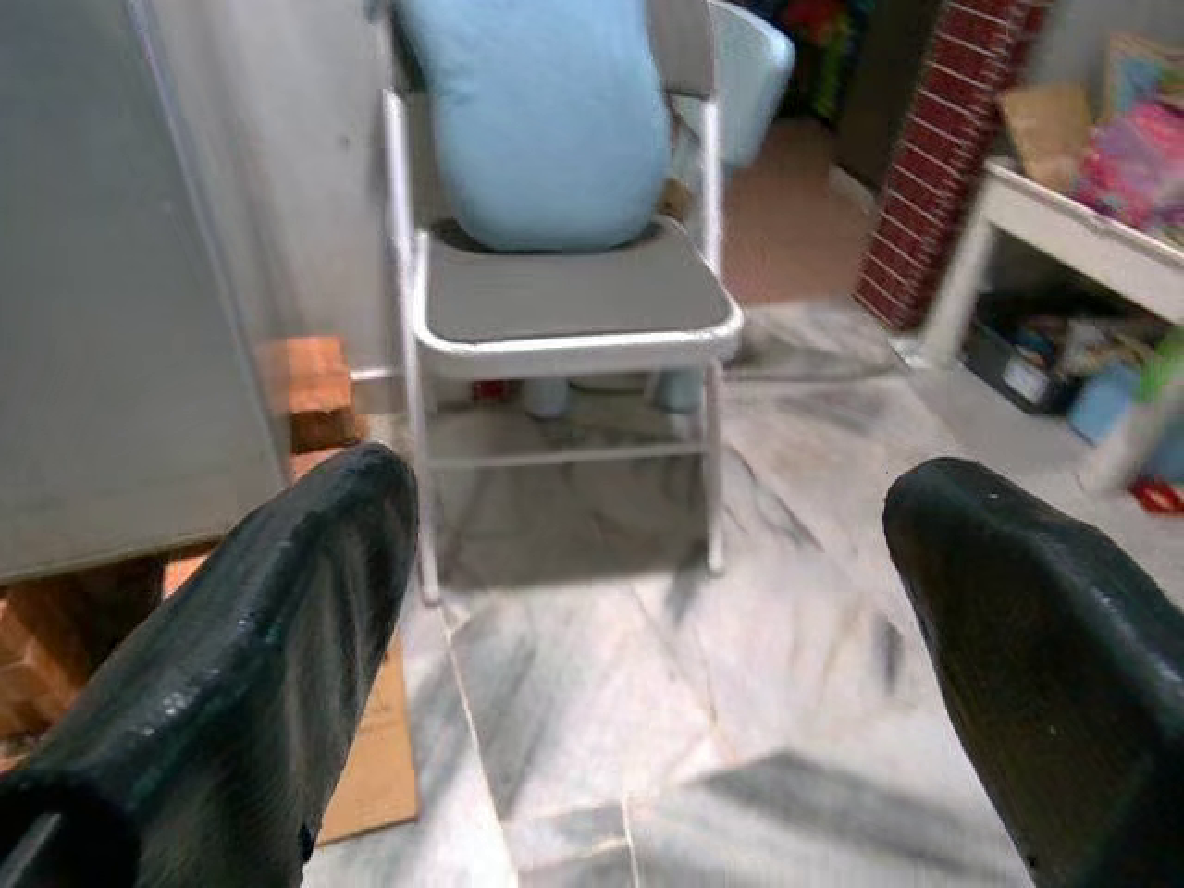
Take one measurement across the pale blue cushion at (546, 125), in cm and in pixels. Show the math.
Actual size: about 28.7 cm
Endpoints: (435, 125), (668, 125)
Apparent size = 668 - 435 = 233 px
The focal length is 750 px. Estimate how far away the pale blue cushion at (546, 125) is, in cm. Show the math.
Distance from the camera = focal length * actual size / apparent size = 750 * 28.7 / 233 = 92.4 cm
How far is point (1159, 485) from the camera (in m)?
1.264
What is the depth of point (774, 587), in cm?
108.5
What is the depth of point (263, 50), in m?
0.949
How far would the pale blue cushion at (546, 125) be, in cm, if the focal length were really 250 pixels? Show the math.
Distance from the camera = focal length * actual size / apparent size = 250 * 28.7 / 233 = 30.8 cm
